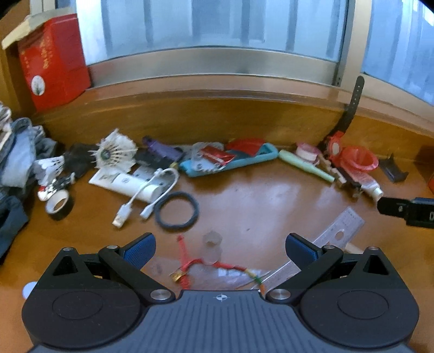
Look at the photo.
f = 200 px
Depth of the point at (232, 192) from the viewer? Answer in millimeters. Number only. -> 264
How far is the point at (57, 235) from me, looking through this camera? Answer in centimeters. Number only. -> 20.5
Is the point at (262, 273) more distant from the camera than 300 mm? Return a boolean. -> False
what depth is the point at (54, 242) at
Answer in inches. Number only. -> 7.7
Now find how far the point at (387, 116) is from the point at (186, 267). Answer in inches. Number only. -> 16.8
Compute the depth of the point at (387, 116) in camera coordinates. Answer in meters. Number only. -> 0.280
